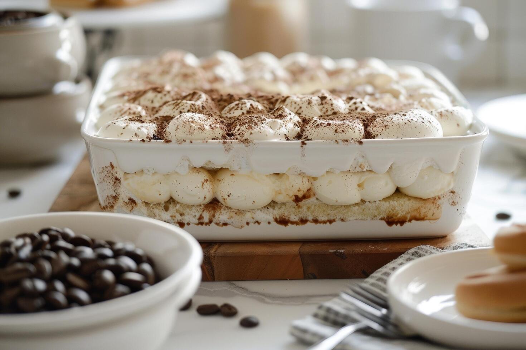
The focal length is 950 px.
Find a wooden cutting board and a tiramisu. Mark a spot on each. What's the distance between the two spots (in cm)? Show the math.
Wooden cutting board: at (280, 251), depth ≈ 58.3 cm
Tiramisu: at (277, 117), depth ≈ 60.4 cm
Gap in the image plane ≈ 8.4 cm
Depth gap = 60.4 - 58.3 = 2.1 cm
Straight-line distance = √(gap in the image plane² + depth gap²) = √(8.4² + 2.1²) = 8.7 cm
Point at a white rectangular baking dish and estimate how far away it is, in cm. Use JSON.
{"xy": [298, 157], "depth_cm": 56.8}
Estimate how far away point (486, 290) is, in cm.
48.9
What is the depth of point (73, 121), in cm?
76.7
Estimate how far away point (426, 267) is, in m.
0.54
